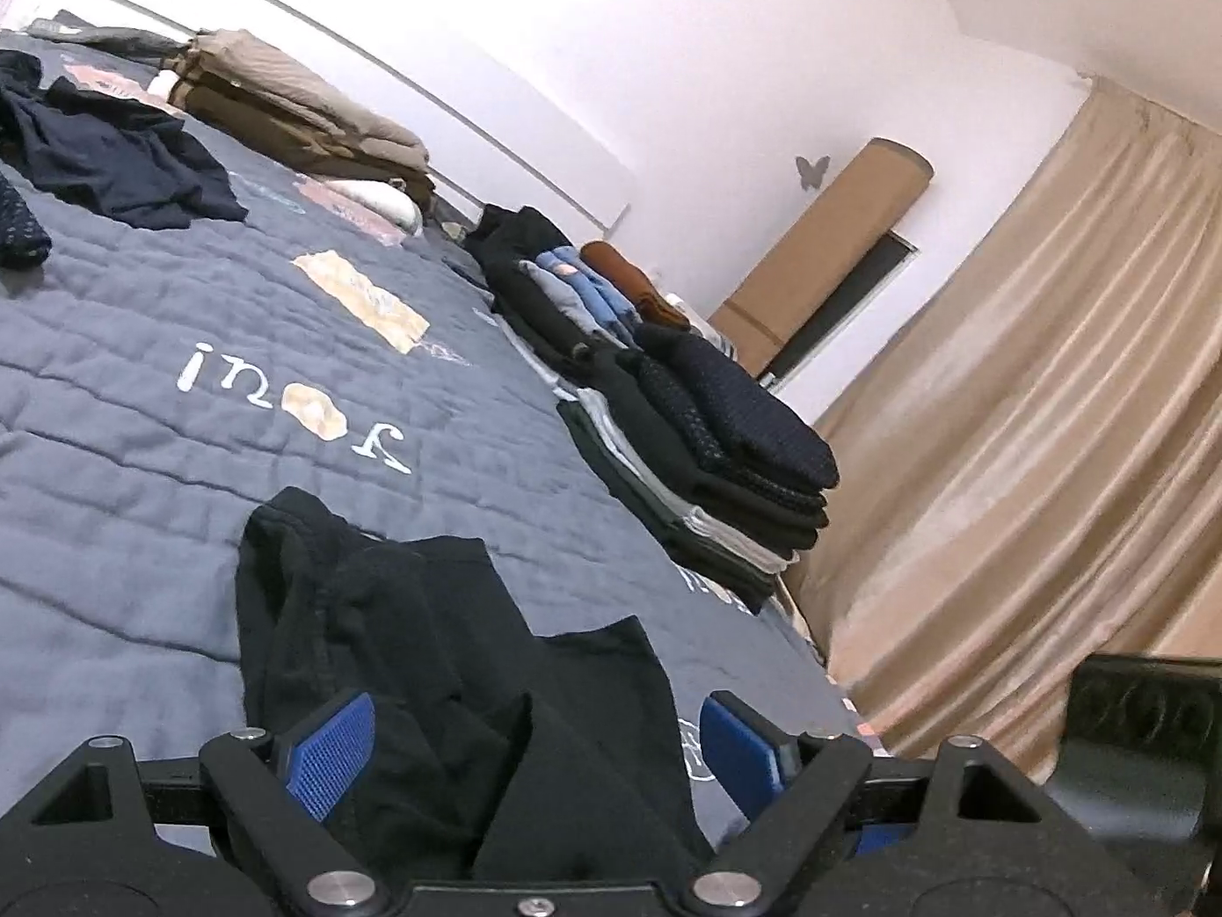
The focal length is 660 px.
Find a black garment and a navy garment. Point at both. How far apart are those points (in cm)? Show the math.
Black garment: pixel (696, 553), depth ≈ 79.8 cm
Navy garment: pixel (750, 422), depth ≈ 76.3 cm
Gap across the image ≈ 17.0 cm
Depth gap = 79.8 − 76.3 = 3.5 cm
Total distance = √(gap across the image² + depth gap²) = √(17.0² + 3.5²) = 17.4 cm
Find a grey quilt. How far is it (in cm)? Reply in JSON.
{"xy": [47, 458], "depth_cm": 25.2}
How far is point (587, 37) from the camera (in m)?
1.420
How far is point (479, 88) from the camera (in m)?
1.414
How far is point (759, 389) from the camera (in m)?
0.821
